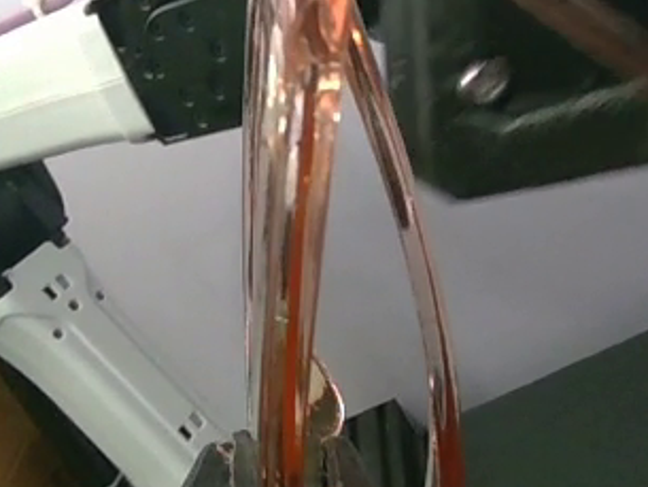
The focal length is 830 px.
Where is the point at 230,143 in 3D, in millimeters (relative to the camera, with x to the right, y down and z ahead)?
(-83, -88, 724)

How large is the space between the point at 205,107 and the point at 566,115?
0.560 ft

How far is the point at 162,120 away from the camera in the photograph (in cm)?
28.4

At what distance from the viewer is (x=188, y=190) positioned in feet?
2.436

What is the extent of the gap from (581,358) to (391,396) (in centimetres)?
17.9

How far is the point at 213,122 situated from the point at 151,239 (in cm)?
50.9

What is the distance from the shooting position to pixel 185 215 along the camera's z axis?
75.2 centimetres

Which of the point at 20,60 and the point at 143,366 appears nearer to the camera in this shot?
the point at 20,60

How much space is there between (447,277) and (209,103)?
540 millimetres

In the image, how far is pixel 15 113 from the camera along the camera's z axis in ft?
1.085

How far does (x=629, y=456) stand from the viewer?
60.2 cm

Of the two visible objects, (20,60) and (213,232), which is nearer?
(20,60)

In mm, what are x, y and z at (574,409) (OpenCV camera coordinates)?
(195, 129, 677)

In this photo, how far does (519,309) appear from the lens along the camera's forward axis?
78.8 centimetres

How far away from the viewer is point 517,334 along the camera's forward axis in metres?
0.797

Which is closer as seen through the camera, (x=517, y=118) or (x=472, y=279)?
(x=517, y=118)

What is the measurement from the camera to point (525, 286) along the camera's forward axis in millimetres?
779

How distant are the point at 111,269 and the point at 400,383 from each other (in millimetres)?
296

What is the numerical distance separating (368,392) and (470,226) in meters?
0.191

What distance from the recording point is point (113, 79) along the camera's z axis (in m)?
0.288

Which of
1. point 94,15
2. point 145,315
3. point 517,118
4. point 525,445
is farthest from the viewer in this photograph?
point 145,315

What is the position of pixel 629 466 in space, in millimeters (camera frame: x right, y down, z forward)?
(207, 152, 594)

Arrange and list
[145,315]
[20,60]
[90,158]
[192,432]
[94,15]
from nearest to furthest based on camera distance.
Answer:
[94,15] < [20,60] < [192,432] < [90,158] < [145,315]
